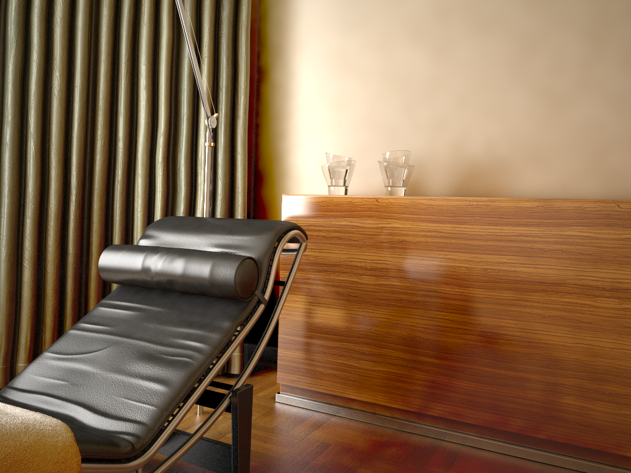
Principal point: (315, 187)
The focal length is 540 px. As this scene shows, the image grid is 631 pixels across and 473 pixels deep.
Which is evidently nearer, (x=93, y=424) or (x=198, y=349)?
(x=93, y=424)

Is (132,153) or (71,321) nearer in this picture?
(71,321)

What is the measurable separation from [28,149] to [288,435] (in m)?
1.68

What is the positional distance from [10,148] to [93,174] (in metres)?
0.36

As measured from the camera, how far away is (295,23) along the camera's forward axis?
2.88 m

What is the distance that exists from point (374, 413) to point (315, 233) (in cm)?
75

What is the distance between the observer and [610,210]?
1770 mm

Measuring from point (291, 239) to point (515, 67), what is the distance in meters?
1.26

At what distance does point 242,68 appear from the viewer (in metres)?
2.75

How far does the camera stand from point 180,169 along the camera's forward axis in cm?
266

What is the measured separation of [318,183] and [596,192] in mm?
1265

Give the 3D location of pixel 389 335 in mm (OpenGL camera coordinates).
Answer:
(288, -573, -2108)

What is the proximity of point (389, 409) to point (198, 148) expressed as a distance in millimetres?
1477

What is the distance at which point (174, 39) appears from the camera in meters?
2.74

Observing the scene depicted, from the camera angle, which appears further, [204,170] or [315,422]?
[204,170]

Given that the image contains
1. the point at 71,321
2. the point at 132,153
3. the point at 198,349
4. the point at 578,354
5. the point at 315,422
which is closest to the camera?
the point at 198,349

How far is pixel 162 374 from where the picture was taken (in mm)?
1401

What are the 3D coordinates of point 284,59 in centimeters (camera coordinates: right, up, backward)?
(-16, 68, -290)

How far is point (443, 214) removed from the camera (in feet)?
6.65

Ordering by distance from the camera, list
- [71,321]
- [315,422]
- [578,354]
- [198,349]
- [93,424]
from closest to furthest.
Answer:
[93,424] < [198,349] < [578,354] < [315,422] < [71,321]

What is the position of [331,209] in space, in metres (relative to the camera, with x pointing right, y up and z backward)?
(0.07, -0.09, -2.25)

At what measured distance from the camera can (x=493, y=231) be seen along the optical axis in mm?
1939

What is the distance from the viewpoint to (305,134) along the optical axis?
9.28ft
